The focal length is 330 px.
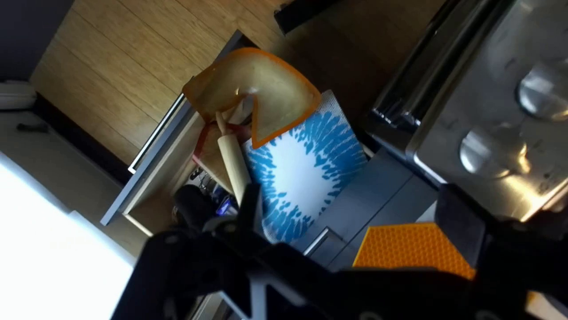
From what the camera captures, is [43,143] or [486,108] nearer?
[486,108]

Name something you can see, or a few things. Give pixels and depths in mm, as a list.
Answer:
- orange coaster (408, 244): 315 mm
- rolling pin (233, 162): 959 mm
- pulled-out drawer (148, 164): 871 mm

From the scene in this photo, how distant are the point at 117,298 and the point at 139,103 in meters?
0.684

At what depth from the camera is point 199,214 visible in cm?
97.3

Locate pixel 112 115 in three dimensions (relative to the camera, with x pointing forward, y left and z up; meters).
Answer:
(1.253, 0.668, 0.175)

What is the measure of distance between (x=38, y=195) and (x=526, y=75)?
122.5 cm

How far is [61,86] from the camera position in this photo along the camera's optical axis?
4.096 ft

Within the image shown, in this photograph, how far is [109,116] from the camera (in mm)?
1255

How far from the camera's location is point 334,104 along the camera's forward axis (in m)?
0.829

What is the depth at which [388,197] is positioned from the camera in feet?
1.766

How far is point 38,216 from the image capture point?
3.219ft

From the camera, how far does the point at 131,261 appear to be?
1.005 m

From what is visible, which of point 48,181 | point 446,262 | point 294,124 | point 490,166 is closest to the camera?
point 490,166

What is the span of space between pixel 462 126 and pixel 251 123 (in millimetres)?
774

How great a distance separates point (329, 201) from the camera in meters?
0.903

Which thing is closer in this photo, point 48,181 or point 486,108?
point 486,108

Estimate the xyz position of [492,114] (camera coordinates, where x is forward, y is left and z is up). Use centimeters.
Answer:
(28.4, -18.0, 4.1)

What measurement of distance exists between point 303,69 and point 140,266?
1117mm
